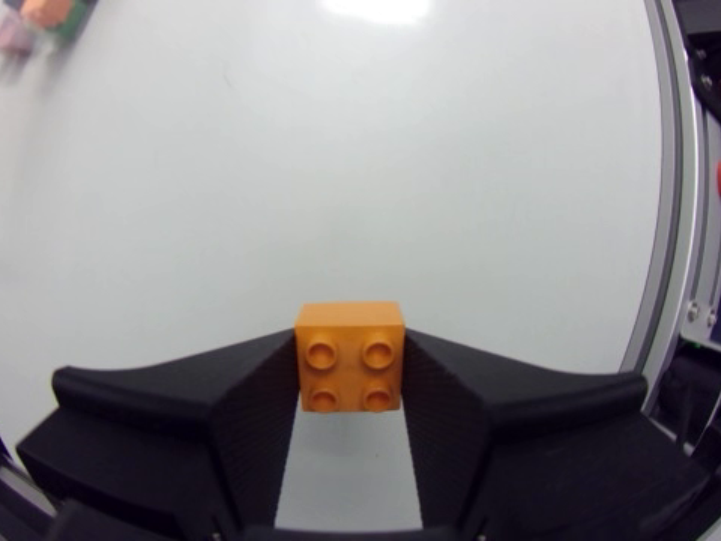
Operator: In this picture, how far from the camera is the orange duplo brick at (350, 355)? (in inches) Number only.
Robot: 3.9
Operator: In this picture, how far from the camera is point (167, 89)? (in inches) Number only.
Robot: 6.3
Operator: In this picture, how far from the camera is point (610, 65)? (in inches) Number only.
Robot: 6.6
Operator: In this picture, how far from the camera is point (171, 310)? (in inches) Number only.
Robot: 7.0
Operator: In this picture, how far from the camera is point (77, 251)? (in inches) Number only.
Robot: 6.7
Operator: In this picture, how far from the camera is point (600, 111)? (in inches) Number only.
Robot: 6.8
